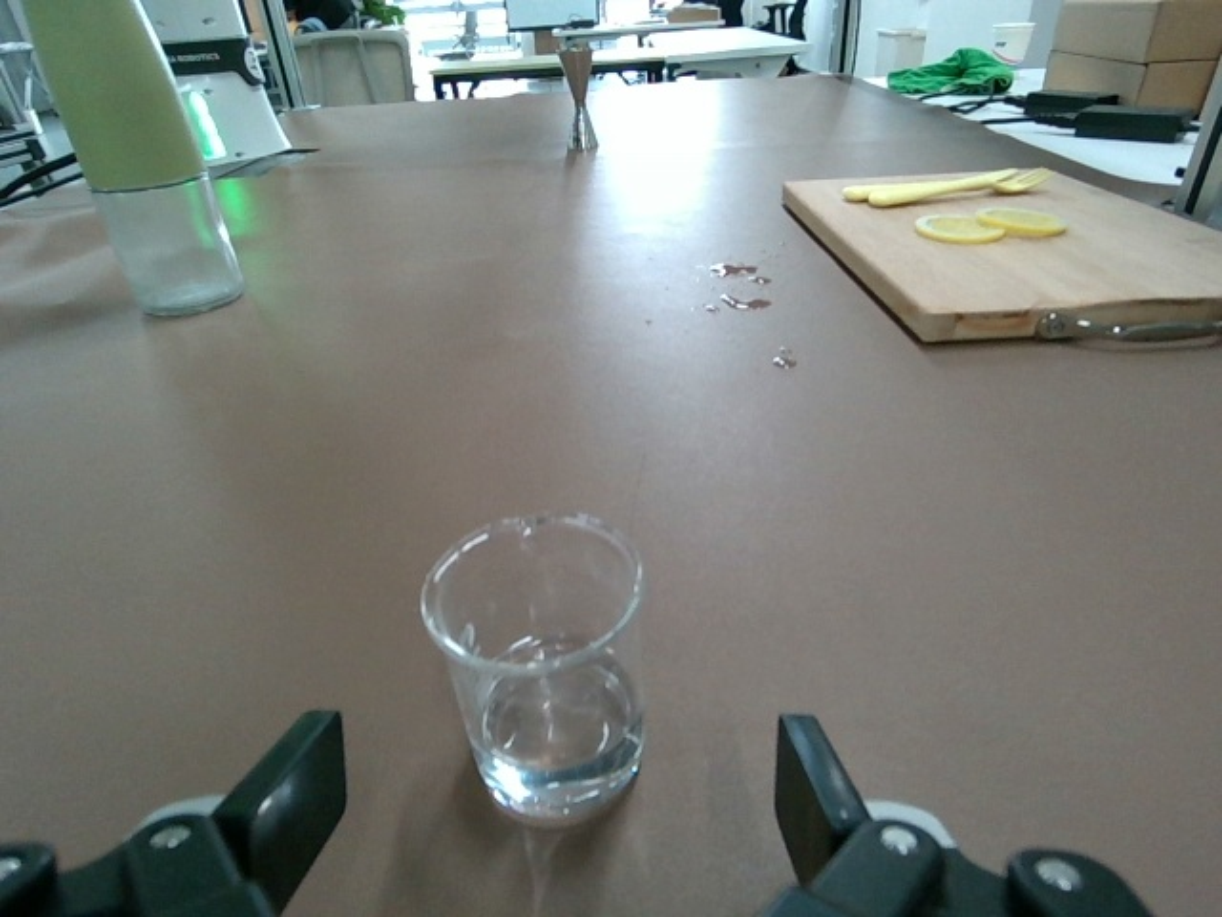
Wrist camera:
the cup at (531, 602) length (inches)	3.2
direct distance the cutting board at (1131, 262)–the jigger at (575, 56) (inches)	28.3
